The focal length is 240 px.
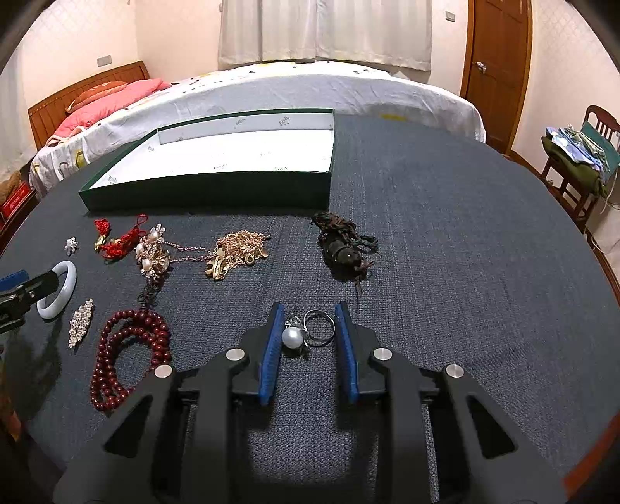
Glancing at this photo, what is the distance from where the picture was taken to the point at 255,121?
0.327 meters

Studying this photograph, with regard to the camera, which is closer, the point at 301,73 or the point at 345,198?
the point at 345,198

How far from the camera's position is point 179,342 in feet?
0.376

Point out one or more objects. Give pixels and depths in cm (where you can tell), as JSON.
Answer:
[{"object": "green box", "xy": [217, 186], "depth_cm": 18.2}, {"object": "pearl ring", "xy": [308, 332]}, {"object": "gold chain", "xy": [236, 252]}]

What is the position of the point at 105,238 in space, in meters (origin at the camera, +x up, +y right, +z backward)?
(0.011, -0.212, -0.179)

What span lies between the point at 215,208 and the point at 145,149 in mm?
275

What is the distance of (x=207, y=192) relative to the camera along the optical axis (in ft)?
0.617

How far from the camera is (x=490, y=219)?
0.188 meters

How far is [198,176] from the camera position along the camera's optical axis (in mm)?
175

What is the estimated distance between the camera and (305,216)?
0.188 metres

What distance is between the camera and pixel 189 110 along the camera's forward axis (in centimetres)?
50.4

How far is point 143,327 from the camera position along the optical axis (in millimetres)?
115

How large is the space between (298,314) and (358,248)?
64 mm

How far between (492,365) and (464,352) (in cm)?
2.3

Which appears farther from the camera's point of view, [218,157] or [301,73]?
[301,73]

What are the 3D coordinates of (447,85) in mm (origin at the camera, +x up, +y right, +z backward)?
(1393, 1165, -1409)

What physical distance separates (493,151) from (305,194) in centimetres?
43.6

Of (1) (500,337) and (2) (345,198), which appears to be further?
(2) (345,198)
